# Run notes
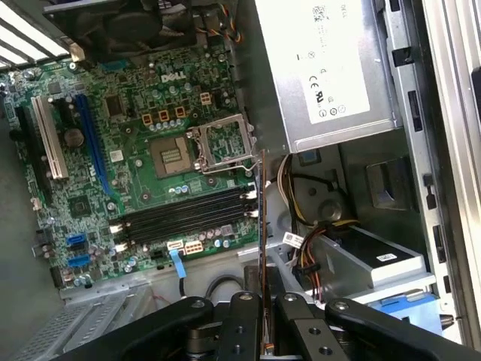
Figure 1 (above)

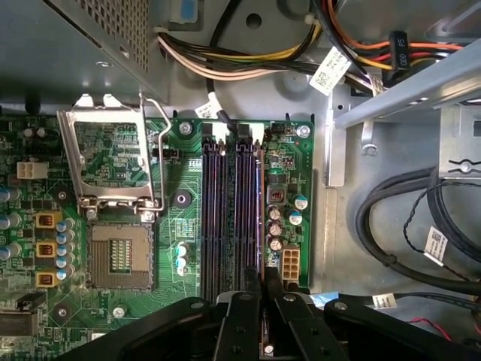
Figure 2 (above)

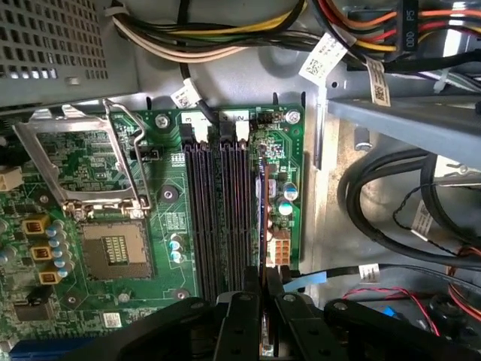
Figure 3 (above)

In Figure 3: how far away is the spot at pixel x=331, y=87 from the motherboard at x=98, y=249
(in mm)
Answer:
171 mm
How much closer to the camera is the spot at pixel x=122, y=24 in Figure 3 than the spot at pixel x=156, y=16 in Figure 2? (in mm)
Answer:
28 mm
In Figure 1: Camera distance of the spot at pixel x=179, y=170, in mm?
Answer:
329 mm
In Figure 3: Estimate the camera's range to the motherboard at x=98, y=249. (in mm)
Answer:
187 mm
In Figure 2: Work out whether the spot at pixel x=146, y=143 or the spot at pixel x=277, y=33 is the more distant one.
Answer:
The spot at pixel x=277, y=33
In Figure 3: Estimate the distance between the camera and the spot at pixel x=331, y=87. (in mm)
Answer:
164 mm
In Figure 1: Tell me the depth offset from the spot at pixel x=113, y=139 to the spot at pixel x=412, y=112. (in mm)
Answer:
-129 mm
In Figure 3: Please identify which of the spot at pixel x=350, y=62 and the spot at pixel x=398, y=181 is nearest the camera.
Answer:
The spot at pixel x=350, y=62
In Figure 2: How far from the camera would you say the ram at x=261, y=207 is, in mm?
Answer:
174 mm
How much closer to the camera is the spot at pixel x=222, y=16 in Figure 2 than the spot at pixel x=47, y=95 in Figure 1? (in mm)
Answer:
128 mm
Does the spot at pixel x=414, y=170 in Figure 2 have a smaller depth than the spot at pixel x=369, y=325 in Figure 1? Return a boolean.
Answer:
False
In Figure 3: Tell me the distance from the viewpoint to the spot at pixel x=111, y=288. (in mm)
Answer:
201 mm
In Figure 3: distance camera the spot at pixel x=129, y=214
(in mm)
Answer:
181 mm
